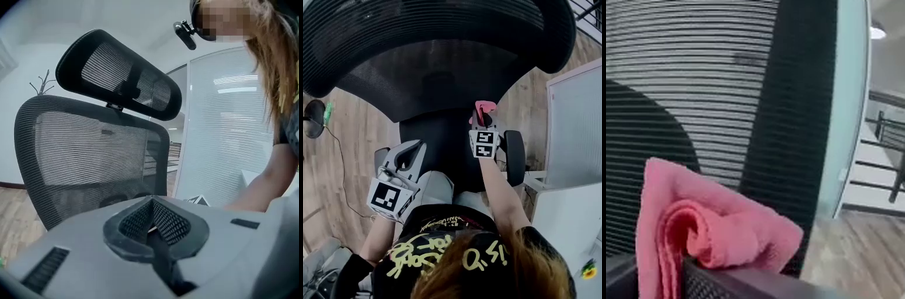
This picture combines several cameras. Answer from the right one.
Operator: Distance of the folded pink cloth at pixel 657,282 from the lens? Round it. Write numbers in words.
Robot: eight centimetres
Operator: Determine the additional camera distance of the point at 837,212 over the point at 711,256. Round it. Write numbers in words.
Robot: one hundred fifty-five centimetres
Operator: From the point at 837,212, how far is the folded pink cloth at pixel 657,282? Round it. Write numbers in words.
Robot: one hundred seventy-six centimetres
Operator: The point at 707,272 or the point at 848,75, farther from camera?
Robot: the point at 848,75
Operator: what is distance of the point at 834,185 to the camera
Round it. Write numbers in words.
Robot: one hundred fifty-seven centimetres
